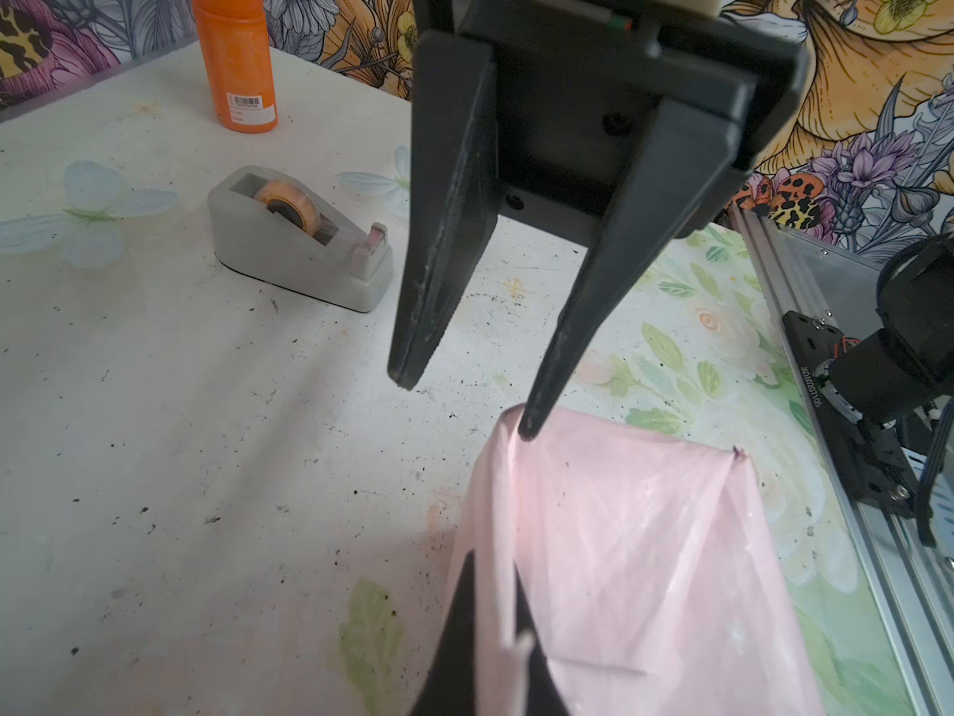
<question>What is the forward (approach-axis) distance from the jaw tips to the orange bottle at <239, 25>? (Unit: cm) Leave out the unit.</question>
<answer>34.1</answer>
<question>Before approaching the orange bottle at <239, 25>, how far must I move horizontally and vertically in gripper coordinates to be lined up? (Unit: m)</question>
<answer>left by 0.198, then up by 0.158</answer>
